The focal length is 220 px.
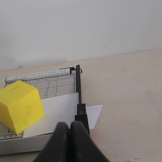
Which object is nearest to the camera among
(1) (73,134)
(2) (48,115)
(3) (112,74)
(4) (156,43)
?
(1) (73,134)

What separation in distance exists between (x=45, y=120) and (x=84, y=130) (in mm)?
311

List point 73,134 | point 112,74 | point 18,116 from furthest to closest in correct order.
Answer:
1. point 112,74
2. point 18,116
3. point 73,134

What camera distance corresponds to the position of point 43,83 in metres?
0.527

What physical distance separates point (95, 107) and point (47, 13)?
1.026 ft

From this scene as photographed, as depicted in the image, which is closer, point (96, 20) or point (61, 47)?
point (96, 20)

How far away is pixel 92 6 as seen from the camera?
24.41 inches

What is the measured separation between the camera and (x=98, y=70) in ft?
2.070

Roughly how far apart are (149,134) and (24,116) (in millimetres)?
216

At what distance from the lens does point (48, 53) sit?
69.7 centimetres

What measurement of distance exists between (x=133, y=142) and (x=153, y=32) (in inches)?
15.40

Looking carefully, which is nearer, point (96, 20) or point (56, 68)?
point (96, 20)

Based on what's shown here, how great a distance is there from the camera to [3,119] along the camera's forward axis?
400mm

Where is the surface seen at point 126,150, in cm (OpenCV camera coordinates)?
(7.3, 11.2, 37.1)

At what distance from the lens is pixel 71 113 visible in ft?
1.347

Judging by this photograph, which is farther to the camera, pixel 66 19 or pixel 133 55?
pixel 133 55

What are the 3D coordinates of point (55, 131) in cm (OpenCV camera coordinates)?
(-1.2, 2.3, 10.3)

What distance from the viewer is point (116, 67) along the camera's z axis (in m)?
0.627

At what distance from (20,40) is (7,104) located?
0.359 meters

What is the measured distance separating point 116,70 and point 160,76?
115 mm

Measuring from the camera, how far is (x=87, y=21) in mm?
643

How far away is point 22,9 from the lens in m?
0.623

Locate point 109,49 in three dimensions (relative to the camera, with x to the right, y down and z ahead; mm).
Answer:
(86, -95, 690)
